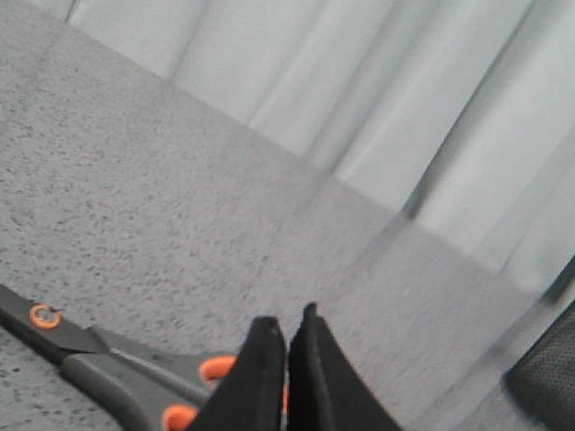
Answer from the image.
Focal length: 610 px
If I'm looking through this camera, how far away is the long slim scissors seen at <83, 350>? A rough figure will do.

Maybe 9 inches.

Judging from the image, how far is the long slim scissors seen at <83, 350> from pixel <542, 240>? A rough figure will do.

Best guess: 26 inches.

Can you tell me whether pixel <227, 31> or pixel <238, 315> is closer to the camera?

pixel <238, 315>

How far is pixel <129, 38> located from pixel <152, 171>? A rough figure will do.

approx 9 inches

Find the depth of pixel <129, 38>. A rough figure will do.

I'd say 22 inches.

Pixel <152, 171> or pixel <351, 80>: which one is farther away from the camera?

Pixel <351, 80> sits farther back.

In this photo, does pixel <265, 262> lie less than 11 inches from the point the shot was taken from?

No

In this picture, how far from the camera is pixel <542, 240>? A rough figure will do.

The camera is 29 inches from pixel <542, 240>.

